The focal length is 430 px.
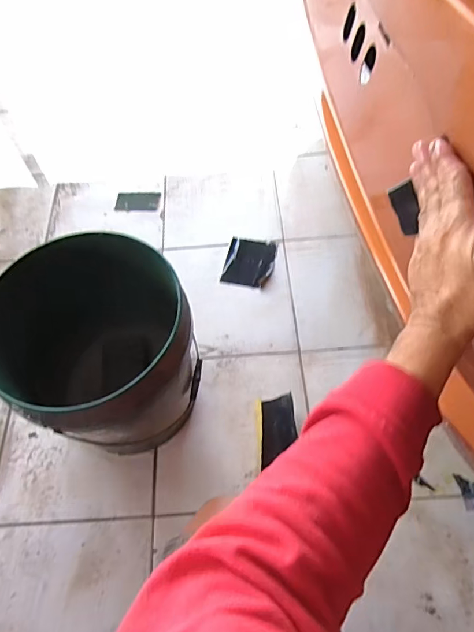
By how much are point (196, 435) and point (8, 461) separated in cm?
36.5

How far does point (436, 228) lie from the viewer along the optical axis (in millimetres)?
344

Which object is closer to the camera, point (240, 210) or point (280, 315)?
point (280, 315)

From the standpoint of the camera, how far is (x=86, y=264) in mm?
692

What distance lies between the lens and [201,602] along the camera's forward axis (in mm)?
264

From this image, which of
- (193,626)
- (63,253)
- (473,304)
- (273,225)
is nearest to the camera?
(193,626)

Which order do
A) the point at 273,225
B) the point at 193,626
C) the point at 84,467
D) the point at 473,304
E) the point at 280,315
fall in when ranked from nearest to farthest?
1. the point at 193,626
2. the point at 473,304
3. the point at 84,467
4. the point at 280,315
5. the point at 273,225

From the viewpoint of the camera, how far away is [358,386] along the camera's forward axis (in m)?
0.327

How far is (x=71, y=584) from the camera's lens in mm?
719

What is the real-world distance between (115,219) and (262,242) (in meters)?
0.387

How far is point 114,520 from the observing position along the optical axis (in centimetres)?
76.6

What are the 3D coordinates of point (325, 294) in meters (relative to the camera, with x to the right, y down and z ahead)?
(0.201, -0.048, 0.977)

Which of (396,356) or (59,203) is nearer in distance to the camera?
(396,356)

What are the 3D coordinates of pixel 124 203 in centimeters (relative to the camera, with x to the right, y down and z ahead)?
(-30.0, -30.1, 114.3)

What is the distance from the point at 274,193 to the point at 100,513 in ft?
2.762

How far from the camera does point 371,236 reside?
1.925 feet

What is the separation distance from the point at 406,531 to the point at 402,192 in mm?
591

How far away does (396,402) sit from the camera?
0.303m

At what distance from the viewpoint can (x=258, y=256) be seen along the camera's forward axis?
1031 millimetres

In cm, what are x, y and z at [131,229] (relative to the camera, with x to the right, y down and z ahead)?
(-26.7, -21.9, 108.5)

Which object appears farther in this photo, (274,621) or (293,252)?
(293,252)

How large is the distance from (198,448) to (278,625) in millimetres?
593

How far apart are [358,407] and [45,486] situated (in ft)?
2.317
